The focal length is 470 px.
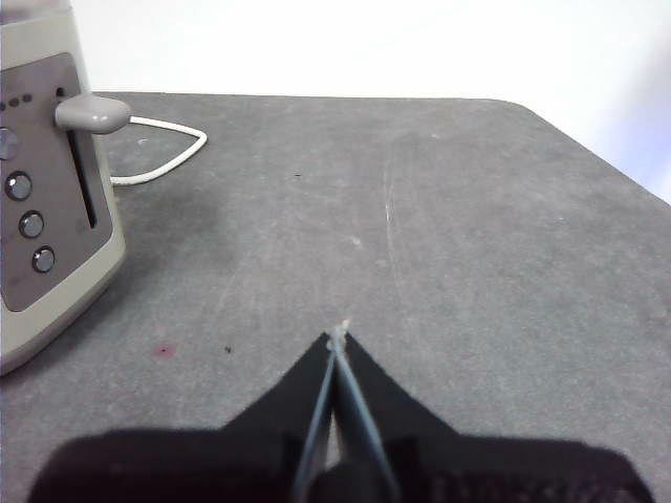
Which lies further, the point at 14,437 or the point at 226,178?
the point at 226,178

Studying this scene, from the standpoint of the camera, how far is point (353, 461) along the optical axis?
0.321ft

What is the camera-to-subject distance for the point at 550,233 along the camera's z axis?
0.427 meters

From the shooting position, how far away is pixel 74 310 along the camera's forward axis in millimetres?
275

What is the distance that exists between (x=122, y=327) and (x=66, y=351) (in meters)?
0.032

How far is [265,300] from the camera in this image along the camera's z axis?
1.067 ft

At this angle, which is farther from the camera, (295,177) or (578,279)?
(295,177)

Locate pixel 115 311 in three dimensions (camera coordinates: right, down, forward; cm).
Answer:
(-14.7, 4.0, 30.6)

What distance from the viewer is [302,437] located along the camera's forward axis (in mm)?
76

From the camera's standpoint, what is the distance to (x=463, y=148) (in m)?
0.593

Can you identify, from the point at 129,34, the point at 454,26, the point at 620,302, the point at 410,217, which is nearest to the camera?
the point at 620,302

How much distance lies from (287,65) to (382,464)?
0.712m

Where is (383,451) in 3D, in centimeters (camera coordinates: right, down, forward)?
(0.6, 3.2, 7.4)

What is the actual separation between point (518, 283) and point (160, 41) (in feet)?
1.931

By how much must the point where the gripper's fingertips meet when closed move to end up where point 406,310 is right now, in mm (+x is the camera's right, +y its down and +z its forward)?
(43, 16, 192)

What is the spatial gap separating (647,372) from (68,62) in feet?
1.222

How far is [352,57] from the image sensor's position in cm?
71.5

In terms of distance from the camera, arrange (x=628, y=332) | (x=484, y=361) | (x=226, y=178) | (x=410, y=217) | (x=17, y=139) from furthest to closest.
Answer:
(x=226, y=178), (x=410, y=217), (x=628, y=332), (x=484, y=361), (x=17, y=139)

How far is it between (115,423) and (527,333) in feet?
0.821

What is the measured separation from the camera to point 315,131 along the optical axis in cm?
60.9

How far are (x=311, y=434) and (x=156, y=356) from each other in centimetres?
22.3

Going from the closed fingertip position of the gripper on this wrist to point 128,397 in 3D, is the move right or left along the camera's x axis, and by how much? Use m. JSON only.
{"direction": "left", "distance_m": 0.115}

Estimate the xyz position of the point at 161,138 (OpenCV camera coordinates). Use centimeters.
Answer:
(-21.1, -12.9, 55.1)

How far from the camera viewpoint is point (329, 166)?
1.706 feet

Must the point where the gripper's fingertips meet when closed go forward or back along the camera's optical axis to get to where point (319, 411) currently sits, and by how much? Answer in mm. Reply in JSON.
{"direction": "back", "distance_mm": 44}

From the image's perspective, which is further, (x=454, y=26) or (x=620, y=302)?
(x=454, y=26)

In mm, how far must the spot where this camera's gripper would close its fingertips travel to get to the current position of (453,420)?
149
